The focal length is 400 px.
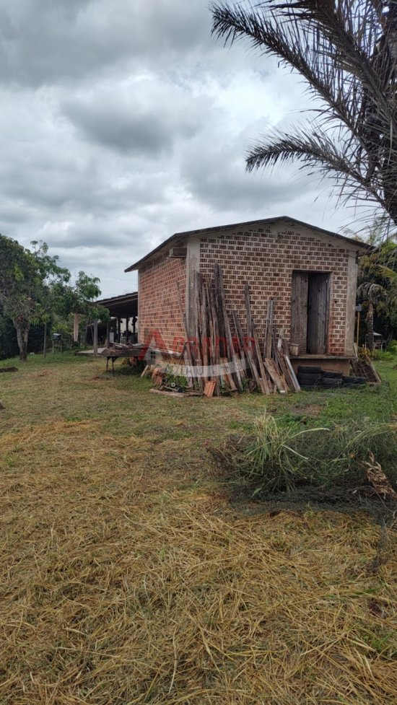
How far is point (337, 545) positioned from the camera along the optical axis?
267 cm

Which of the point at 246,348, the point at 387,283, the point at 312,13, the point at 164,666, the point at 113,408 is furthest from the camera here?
the point at 387,283

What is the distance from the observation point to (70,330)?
22844 mm

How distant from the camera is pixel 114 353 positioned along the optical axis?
11398mm

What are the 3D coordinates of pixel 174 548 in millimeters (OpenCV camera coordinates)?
(-159, 1294, 2635)

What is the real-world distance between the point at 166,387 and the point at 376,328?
67.2 ft

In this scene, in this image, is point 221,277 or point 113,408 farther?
point 221,277

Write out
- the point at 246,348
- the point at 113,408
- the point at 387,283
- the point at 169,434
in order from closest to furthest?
the point at 169,434 < the point at 113,408 < the point at 246,348 < the point at 387,283

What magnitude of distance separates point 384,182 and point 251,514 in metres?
3.14

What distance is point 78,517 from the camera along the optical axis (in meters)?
3.12

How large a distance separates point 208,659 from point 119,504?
1.71m

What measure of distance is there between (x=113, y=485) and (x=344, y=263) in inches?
343

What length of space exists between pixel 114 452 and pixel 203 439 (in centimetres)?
120

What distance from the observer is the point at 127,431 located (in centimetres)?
564

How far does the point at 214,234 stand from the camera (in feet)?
30.7

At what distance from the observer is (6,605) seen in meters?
2.14

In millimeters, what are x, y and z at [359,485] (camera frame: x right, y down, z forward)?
(1338, 1102, 3316)

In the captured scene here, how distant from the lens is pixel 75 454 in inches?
181

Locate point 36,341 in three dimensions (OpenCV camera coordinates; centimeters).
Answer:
(-930, -62, 2295)

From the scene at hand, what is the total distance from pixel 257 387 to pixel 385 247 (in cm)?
531

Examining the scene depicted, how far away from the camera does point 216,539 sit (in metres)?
2.78

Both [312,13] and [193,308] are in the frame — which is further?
[193,308]

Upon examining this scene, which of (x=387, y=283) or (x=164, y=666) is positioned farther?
(x=387, y=283)
